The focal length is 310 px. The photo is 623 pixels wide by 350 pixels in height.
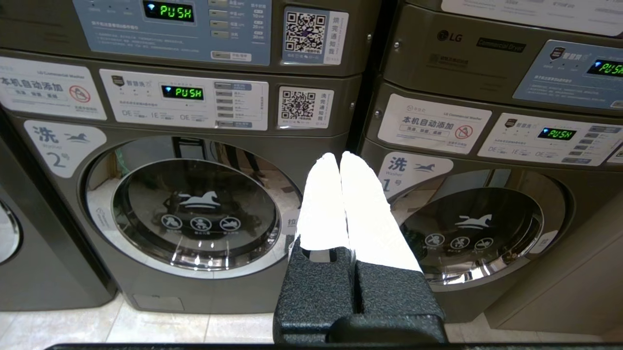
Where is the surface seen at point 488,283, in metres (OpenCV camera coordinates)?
(0.607, 0.374, 1.084)

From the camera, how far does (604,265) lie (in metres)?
1.025

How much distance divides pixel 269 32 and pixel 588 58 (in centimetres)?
52.7

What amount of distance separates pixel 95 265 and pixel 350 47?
1.077 meters

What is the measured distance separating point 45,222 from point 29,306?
49.6 centimetres

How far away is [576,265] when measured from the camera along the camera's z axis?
3.400ft

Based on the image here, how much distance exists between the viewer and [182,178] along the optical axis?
0.740 meters

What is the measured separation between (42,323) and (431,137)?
1437 millimetres

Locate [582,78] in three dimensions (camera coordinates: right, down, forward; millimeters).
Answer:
(470, -168, 547)

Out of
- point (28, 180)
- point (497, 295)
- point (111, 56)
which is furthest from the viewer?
point (497, 295)

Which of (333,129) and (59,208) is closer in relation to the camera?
(333,129)

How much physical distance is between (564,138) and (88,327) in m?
1.547

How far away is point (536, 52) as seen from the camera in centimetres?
51.4

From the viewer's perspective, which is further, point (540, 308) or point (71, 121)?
point (540, 308)

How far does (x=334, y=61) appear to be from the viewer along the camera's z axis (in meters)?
0.554

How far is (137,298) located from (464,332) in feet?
4.224

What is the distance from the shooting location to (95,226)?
0.826 m

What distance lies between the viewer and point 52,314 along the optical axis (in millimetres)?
1153

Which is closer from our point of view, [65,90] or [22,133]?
[65,90]

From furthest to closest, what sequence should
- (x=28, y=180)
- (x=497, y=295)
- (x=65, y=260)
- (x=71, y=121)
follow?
(x=497, y=295), (x=65, y=260), (x=28, y=180), (x=71, y=121)

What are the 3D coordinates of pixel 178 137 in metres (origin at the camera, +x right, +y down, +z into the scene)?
(-0.271, -0.076, 0.643)

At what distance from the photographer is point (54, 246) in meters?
0.916

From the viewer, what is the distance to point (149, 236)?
34.15 inches
